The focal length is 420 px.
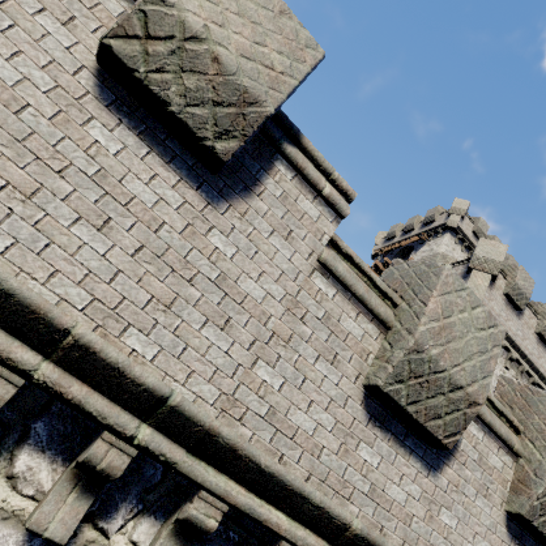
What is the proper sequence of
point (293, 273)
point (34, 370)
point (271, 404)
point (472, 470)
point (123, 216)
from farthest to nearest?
1. point (472, 470)
2. point (293, 273)
3. point (271, 404)
4. point (123, 216)
5. point (34, 370)

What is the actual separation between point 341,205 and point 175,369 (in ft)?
8.47

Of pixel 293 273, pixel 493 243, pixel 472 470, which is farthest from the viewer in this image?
pixel 493 243

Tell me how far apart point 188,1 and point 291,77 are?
42.6 inches

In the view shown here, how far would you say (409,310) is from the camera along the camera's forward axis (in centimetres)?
487

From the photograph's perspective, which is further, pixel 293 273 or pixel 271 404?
pixel 293 273

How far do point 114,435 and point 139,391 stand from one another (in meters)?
0.40

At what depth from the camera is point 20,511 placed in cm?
330

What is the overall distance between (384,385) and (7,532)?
349 centimetres

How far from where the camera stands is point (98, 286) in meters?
3.49

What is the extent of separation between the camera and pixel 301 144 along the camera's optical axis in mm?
4909

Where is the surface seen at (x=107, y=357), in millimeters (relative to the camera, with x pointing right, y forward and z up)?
(-1272, 3339, -668)

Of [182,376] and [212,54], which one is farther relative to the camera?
[212,54]

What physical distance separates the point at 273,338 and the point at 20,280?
7.07 feet

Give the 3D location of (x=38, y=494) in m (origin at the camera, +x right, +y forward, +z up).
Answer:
(-1.85, 3.37, -1.77)

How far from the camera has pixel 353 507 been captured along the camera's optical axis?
4.15 m

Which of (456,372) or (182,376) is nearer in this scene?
(182,376)

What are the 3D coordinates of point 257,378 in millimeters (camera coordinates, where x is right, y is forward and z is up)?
(-132, 3983, -1021)

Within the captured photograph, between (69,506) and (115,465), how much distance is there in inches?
18.5

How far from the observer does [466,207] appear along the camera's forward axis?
36.3 m

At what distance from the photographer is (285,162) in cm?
469

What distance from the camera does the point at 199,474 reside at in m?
3.58

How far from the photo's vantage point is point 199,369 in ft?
12.2
